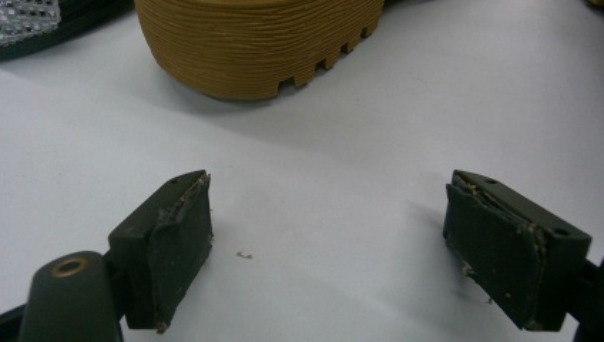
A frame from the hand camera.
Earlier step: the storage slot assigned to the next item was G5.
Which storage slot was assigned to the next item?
Slot G5
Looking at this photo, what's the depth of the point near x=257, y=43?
Close to 11.0 cm.
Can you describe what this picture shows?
Two worn, dark gripper fingers reach over a white surface, with a ridged golden-brown object and part of a sparkly, dark-edged item beyond them.
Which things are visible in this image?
Two dark gripper fingers, a ridged brown object, a sparkly dark-edged item and a white surface.
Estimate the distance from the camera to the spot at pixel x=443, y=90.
Depth: 14.0 cm.
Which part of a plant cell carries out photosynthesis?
The chloroplast
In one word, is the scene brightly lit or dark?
Bright
